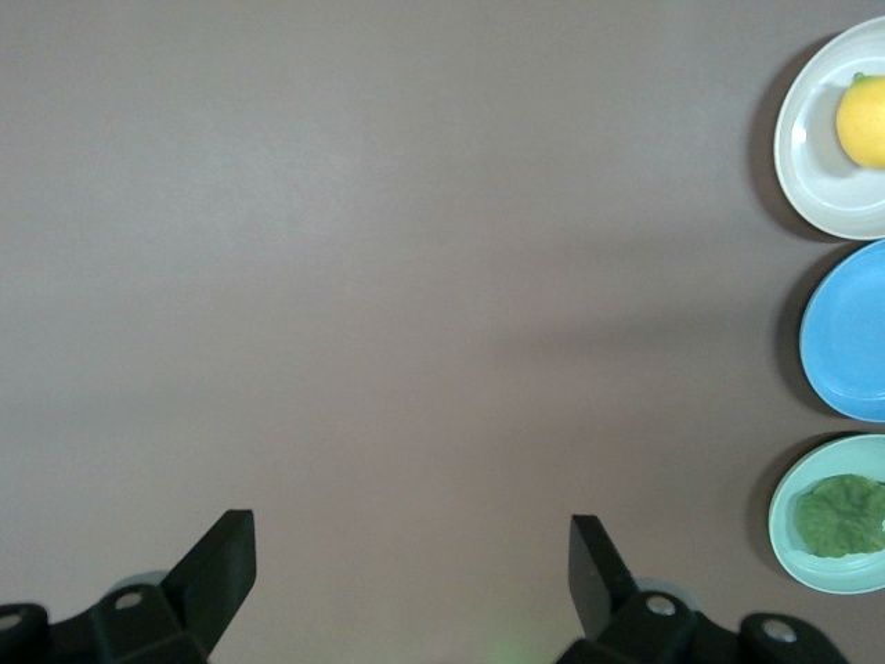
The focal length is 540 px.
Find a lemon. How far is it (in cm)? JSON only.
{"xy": [864, 122], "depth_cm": 47.1}
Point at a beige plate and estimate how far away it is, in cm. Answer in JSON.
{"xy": [813, 155], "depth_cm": 51.8}
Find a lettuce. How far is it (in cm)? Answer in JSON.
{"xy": [841, 516], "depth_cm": 60.1}
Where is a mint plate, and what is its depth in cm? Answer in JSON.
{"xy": [788, 536], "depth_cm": 60.8}
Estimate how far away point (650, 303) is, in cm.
56.0
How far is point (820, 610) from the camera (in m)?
0.641
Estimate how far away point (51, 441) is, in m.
0.602
